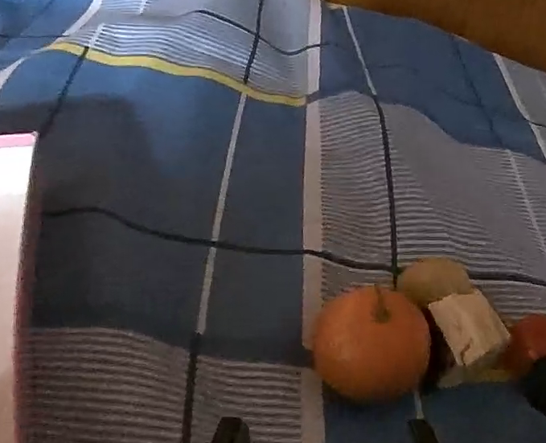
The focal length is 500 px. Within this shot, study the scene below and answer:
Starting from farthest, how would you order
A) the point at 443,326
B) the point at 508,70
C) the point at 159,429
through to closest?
1. the point at 508,70
2. the point at 443,326
3. the point at 159,429

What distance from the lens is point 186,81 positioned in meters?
0.259

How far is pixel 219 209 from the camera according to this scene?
210mm

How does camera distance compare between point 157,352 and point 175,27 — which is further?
point 175,27

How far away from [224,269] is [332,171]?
0.081 m

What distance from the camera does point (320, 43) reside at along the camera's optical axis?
297mm

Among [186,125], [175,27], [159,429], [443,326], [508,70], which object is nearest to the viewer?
[159,429]

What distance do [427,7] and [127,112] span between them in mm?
287

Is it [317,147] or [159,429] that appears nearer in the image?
[159,429]

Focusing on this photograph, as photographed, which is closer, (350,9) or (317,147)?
(317,147)

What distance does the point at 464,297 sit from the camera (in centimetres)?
16.4

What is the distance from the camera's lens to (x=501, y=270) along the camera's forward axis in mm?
208

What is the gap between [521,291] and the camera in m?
0.202

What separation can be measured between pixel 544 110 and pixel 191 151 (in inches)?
10.90

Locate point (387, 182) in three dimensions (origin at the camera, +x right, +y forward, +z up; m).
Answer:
(0.053, 0.227, 0.019)

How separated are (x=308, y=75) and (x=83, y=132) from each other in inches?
5.16

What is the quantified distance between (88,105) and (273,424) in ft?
0.589

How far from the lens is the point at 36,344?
14.9 centimetres

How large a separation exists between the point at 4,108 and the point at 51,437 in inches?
6.55

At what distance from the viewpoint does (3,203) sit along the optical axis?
0.185 meters

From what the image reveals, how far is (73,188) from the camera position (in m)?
0.199

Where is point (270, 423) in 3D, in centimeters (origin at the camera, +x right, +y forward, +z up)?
(-0.1, 14.6, -6.3)

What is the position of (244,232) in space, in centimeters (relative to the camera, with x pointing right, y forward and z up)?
(-1.2, 20.4, -0.5)
